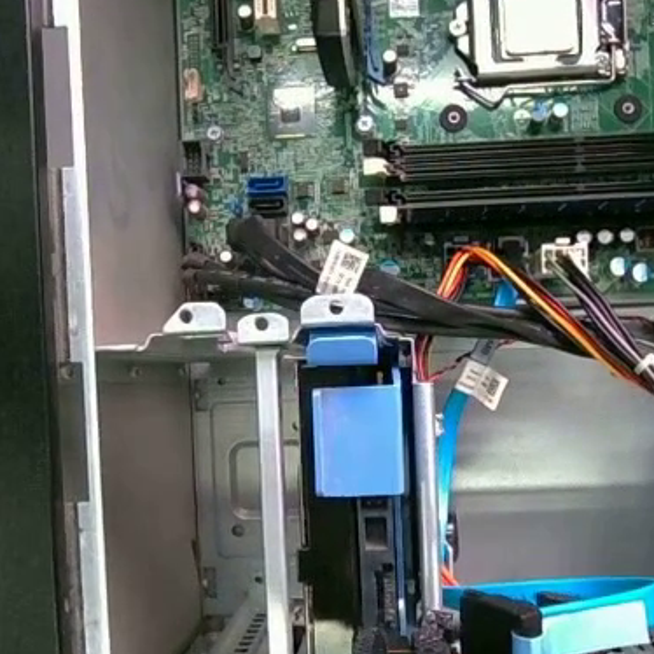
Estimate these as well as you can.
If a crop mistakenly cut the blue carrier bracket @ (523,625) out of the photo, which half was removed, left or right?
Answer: right
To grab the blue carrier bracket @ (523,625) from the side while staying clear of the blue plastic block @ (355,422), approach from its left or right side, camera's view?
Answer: right
